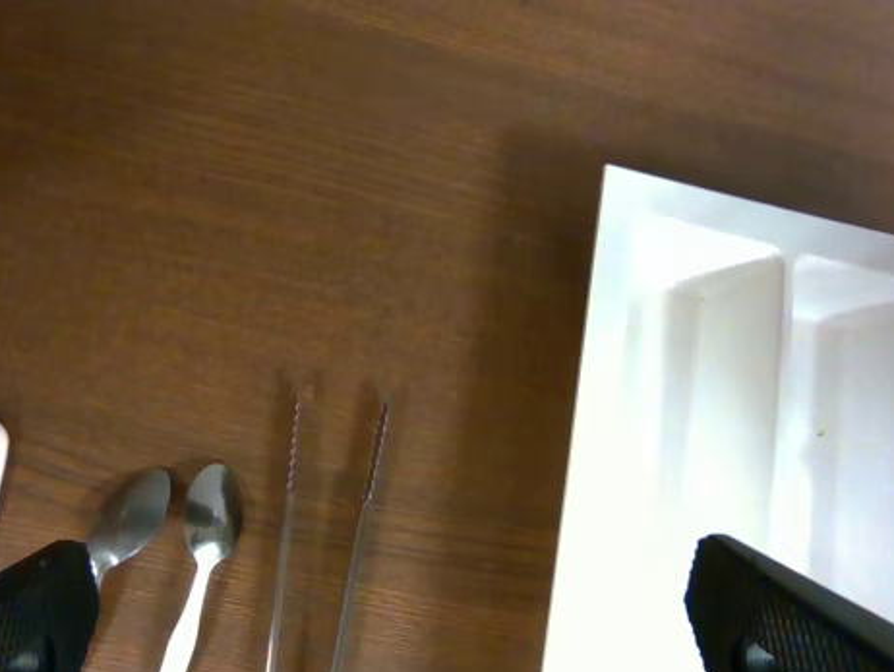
To line the gripper up with the white handle at (182, 645), it should move 9.1 centimeters to the left and 15.9 centimeters down.
Relative to the gripper, the spoon at (211, 504) is on the left.
In the pointing direction, the distance still to close between the jaws and the spoon at (211, 504) is 14.8 centimeters.
To be level with the white handle at (182, 645), the gripper must still advance 11.3 centimeters.
